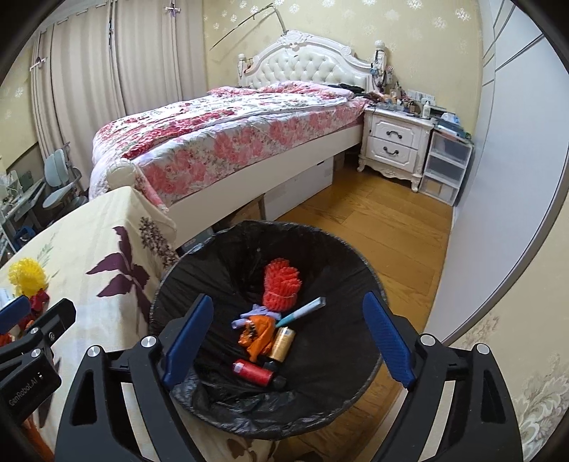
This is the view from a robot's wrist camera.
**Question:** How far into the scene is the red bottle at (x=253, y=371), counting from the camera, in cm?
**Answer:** 23.1 cm.

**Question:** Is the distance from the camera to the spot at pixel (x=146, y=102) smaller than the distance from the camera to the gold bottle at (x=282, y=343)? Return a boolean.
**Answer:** False

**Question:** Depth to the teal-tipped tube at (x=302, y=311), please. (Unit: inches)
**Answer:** 11.1 in.

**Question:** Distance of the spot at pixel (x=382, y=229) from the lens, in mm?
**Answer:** 1158 mm.

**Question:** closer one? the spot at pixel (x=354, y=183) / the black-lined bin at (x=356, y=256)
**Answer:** The black-lined bin at (x=356, y=256).

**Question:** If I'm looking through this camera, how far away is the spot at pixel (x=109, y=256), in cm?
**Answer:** 18.3 cm.

